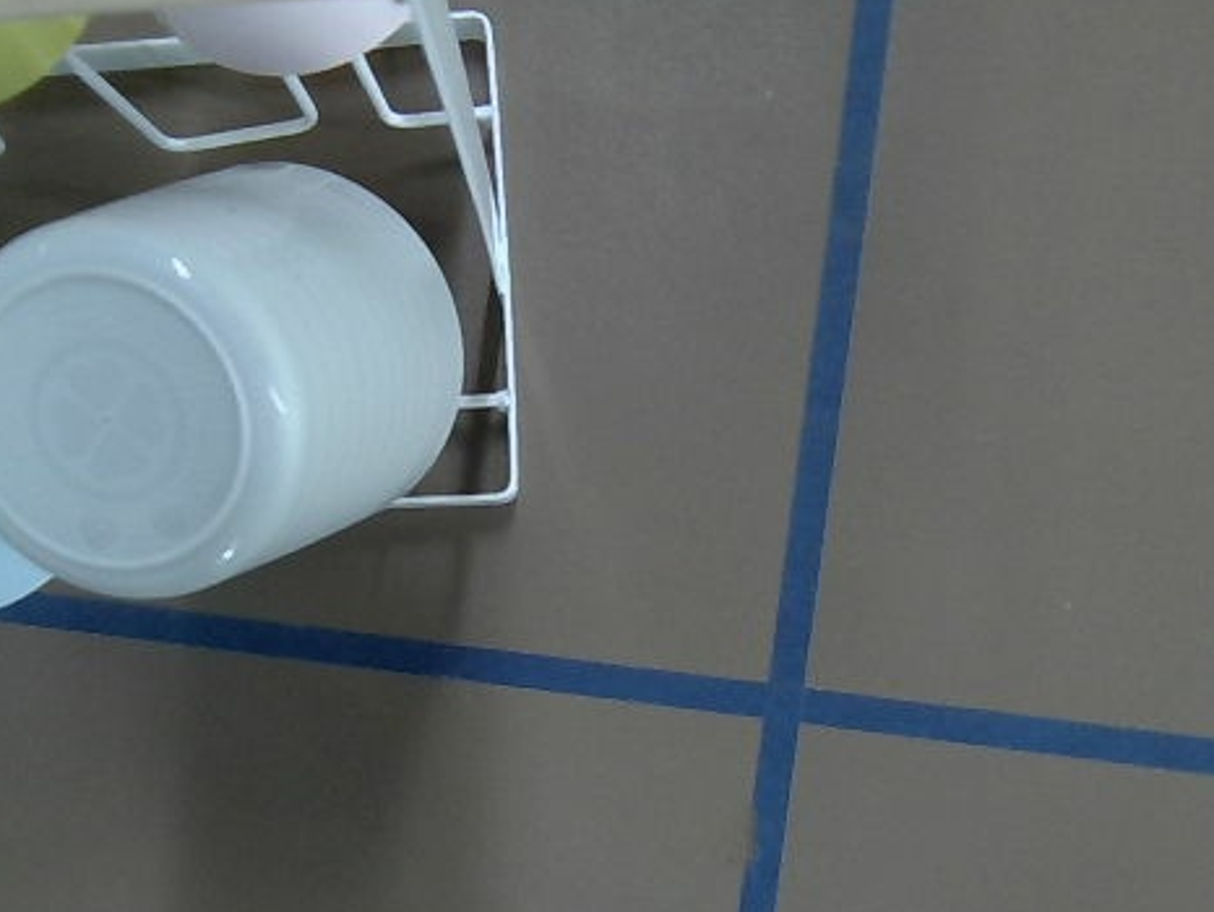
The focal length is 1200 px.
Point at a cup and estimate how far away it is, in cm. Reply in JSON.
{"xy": [201, 371], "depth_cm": 17.3}
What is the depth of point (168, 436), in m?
0.176
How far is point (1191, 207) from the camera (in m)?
0.328
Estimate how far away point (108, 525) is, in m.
0.182
